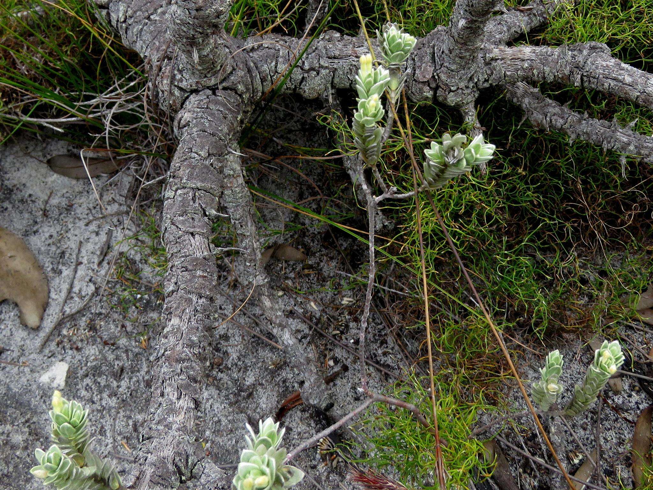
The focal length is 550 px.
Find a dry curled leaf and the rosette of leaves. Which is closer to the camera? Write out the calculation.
Dry curled leaf: at (78, 167), depth ≈ 53.1 cm
Rosette of leaves: at (370, 110), depth ≈ 26.6 cm
Depths: 26.6 < 53.1
Closer: rosette of leaves
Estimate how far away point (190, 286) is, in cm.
33.3
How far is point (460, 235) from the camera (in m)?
0.443
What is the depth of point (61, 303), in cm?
50.7
